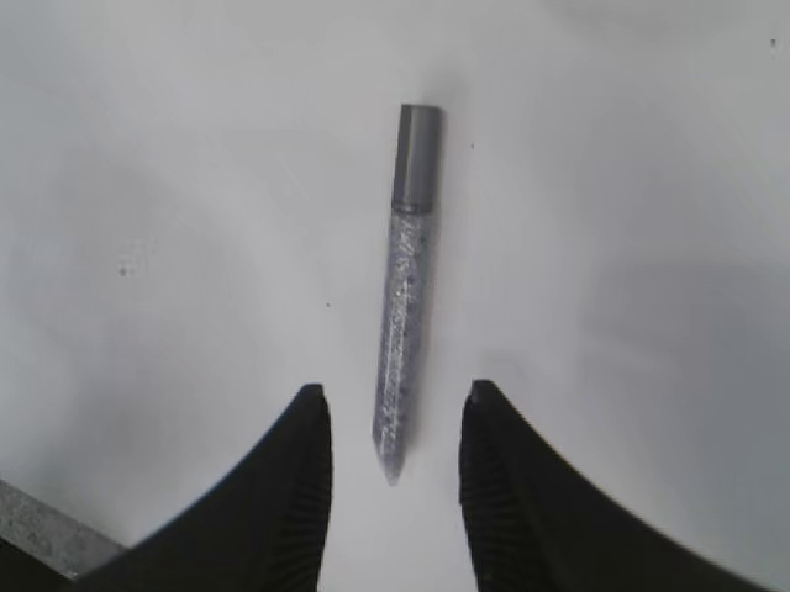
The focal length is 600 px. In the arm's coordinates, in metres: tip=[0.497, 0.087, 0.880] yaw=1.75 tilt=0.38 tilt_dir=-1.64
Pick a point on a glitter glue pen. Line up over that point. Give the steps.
Glitter glue pen: pixel (405, 296)
Spot straight below the gripper: (483, 266)
Gap right in the picture ≈ -0.023 m
Gap up in the picture ≈ -0.010 m
Picture right, in the arm's axes = (cos(yaw), sin(yaw)) = (cos(1.75), sin(1.75)) = (-0.178, 0.984)
Picture up, in the arm's axes = (-sin(yaw), cos(yaw)) = (-0.984, -0.178)
Move = gap right × picture right + gap up × picture up = -0.023 × (-0.178, 0.984) + (-0.010) × (-0.984, -0.178) = (0.014, -0.021) m
New position = tip + move = (0.497, 0.087) + (0.014, -0.021) = (0.511, 0.066) m
Length of the move = √(0.014² + (-0.021)²) = 0.025 m
Lined up already (within 0.02 m)? 0.025 ≥ 0.02, so no
